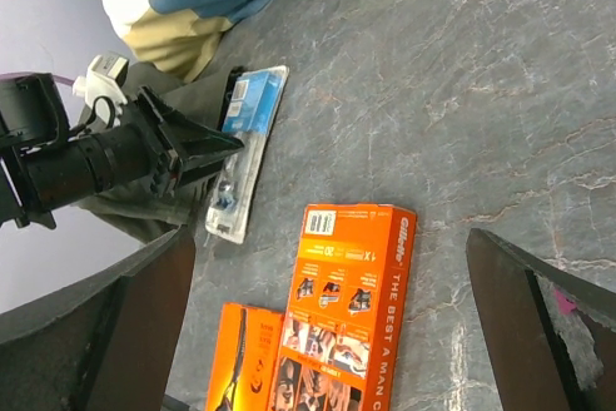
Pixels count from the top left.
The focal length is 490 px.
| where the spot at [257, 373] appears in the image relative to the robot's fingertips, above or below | below |
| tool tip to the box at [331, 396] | 8 inches |
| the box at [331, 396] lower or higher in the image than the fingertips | lower |
